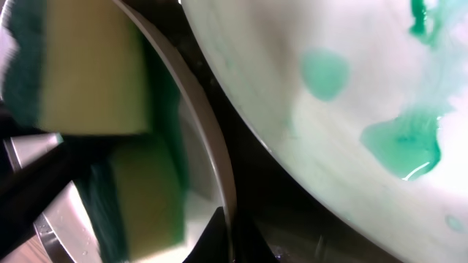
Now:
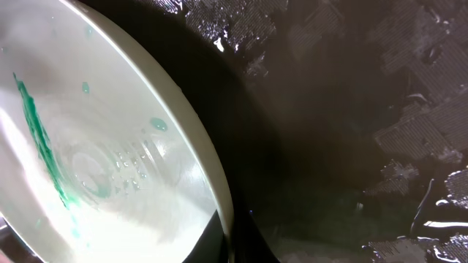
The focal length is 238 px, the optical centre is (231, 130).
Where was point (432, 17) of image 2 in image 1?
out of view
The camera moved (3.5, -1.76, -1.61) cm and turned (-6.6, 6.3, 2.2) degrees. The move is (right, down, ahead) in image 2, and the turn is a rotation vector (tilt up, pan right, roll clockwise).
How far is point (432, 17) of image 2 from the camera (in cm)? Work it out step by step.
Match in image 1: out of view, so can't triangulate
Estimated depth: about 5.1 cm
